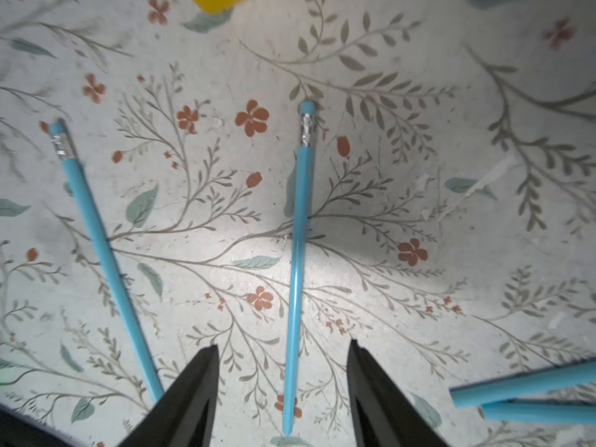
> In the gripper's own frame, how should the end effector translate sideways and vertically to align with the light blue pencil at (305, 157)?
0.9 cm to the right and 5.7 cm up.
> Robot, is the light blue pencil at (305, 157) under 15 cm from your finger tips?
Yes.
